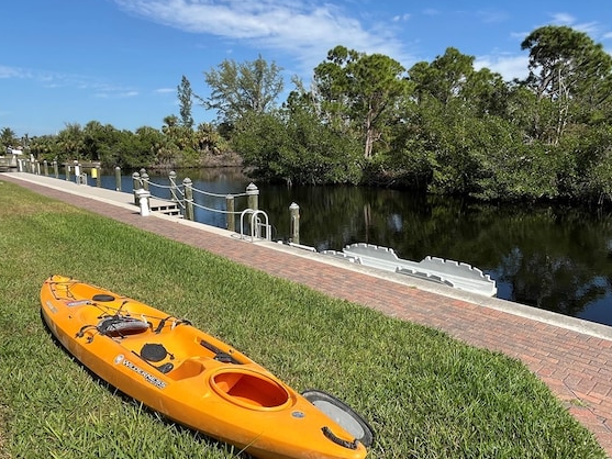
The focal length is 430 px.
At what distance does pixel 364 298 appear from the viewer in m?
5.53

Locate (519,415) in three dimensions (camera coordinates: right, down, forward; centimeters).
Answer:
(148, 129, 291)

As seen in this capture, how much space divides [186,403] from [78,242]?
20.1ft

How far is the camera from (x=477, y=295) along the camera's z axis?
18.1 ft

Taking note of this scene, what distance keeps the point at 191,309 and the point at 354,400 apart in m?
2.41

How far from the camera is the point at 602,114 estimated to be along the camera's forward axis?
2539 cm

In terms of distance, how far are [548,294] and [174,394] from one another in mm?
9302

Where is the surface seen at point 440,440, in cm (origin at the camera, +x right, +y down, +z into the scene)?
(85, 133, 268)

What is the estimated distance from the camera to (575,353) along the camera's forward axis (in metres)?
3.94

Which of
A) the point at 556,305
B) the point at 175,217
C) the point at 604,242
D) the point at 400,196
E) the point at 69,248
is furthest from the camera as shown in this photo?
the point at 400,196

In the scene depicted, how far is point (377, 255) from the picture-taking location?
30.6ft

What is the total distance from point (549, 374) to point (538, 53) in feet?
108

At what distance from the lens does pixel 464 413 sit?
293 centimetres

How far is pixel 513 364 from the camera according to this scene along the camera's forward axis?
3613mm

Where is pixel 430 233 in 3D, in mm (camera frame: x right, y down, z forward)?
(4658, 139, 15774)

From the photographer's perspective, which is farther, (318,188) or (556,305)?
(318,188)

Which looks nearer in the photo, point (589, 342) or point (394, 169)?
point (589, 342)

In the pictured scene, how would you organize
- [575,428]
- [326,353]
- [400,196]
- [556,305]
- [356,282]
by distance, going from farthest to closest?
[400,196], [556,305], [356,282], [326,353], [575,428]

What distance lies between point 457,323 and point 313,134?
27.9 m

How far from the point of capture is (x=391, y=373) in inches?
137

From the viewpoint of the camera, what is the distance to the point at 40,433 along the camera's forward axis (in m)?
2.74

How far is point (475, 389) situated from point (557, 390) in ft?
2.38

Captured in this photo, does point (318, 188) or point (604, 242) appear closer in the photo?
point (604, 242)
